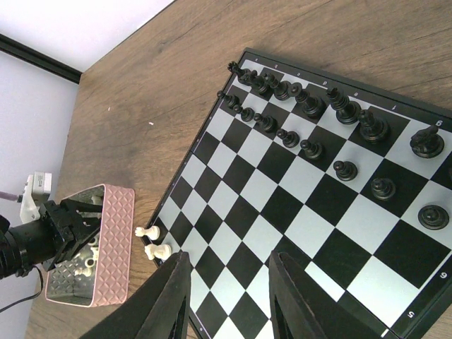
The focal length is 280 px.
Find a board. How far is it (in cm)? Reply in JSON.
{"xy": [245, 197], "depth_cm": 27.5}
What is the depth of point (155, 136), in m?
0.44
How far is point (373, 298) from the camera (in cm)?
18.6
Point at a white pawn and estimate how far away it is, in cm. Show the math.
Position in the image: (162, 252)
Opposite edges: (145, 251), (171, 251)
Apparent size = 171 − 145 = 26 px
Actual size ≈ 3.1 cm
Distance from the camera = focal length × actual size / apparent size = 280 × 3.1 / 26 = 33.4 cm
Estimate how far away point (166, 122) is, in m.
0.43
